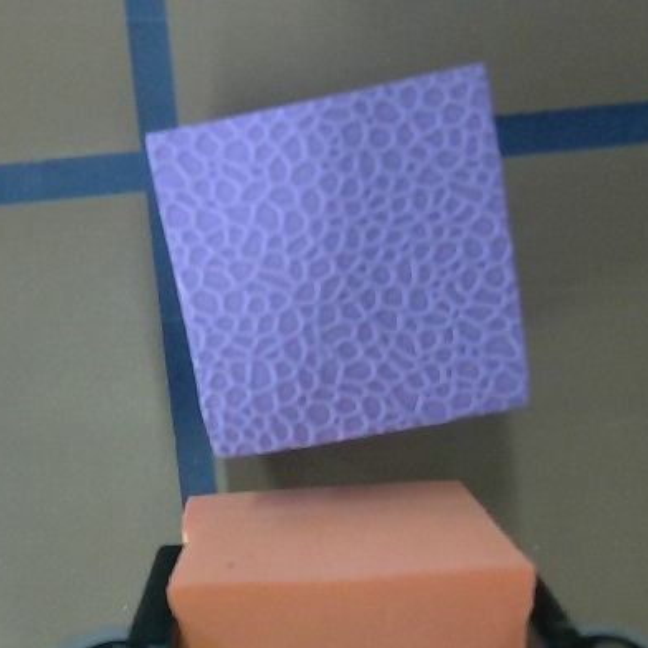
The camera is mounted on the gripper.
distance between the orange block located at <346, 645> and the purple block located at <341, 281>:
62 mm
